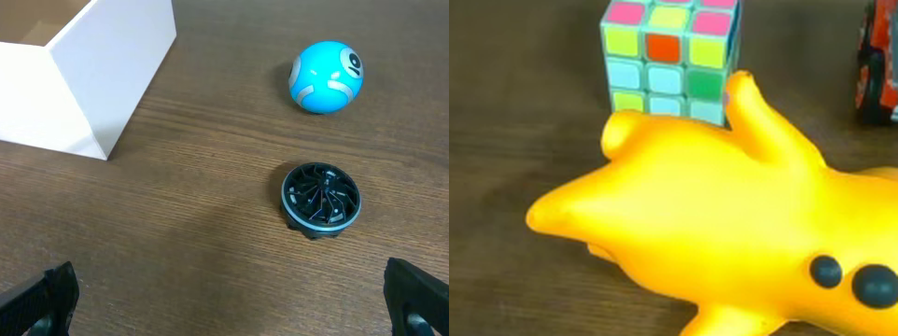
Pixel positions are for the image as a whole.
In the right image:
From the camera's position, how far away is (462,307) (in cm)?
23.3

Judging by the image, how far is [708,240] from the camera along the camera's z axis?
0.629ft

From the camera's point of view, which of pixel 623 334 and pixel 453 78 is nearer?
pixel 623 334

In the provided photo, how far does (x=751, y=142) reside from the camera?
0.630 feet

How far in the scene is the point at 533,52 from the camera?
13.02 inches

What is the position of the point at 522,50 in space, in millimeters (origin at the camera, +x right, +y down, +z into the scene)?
(-84, -65, 332)

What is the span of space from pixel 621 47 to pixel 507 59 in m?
0.094

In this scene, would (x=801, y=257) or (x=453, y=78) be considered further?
(x=453, y=78)

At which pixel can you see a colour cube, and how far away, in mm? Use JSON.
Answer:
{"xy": [671, 37], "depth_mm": 252}

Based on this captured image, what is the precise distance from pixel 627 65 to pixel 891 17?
0.390ft

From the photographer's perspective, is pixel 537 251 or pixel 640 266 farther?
pixel 537 251

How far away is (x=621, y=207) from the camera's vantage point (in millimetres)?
193

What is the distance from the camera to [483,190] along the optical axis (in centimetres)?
27.0

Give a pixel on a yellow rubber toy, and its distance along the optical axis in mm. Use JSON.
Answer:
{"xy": [773, 244], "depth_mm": 186}

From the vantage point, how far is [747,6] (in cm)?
35.1

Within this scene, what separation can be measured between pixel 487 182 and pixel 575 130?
0.049m

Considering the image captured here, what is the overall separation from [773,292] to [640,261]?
4.5 cm

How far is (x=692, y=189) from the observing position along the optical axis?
19.3cm

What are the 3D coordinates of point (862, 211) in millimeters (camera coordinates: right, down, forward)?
(57, 13, 183)
